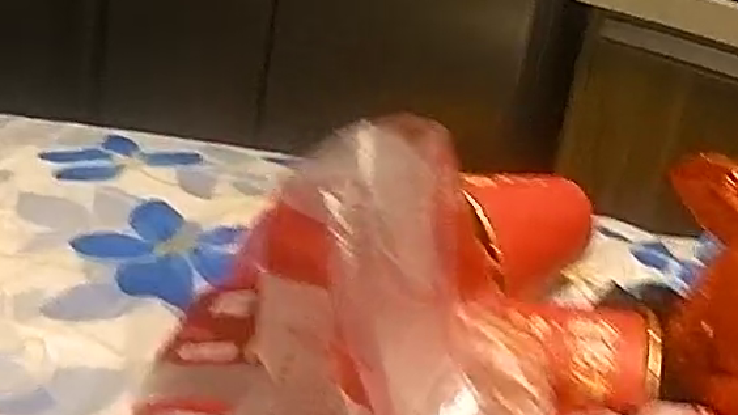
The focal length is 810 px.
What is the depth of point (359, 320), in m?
0.161
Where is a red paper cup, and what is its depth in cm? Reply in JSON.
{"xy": [530, 219], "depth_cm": 38.1}
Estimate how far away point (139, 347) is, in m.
0.304
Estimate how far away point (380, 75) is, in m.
1.019
